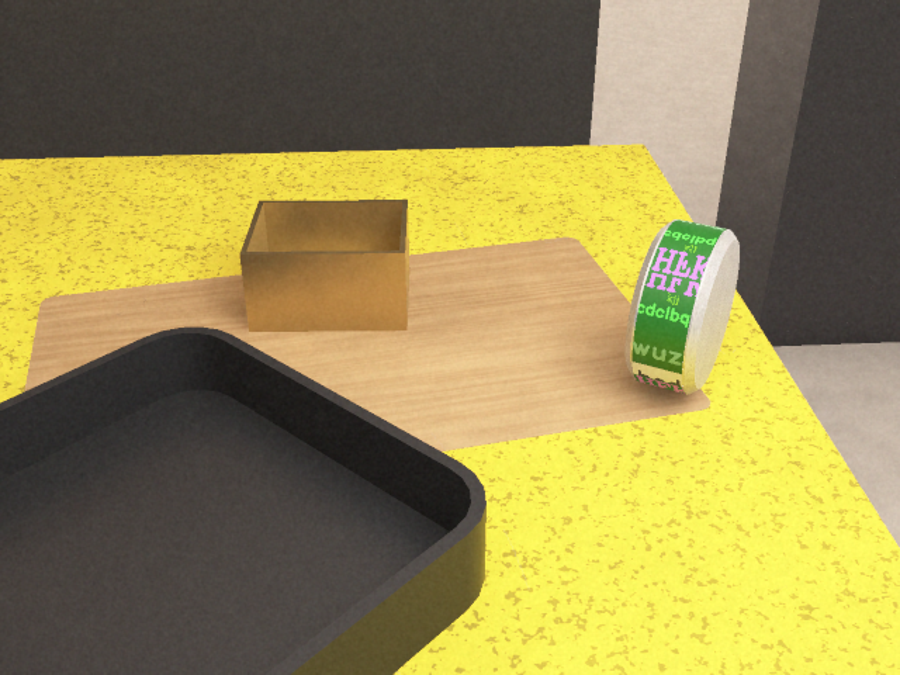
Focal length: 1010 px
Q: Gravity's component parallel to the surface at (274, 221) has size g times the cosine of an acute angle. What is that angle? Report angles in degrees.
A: about 0°
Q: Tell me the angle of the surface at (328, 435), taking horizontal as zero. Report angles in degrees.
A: about 90°
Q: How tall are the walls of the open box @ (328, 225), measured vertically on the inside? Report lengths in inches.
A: about 1.8 inches
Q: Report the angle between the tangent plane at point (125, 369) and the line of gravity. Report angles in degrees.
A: about 0°
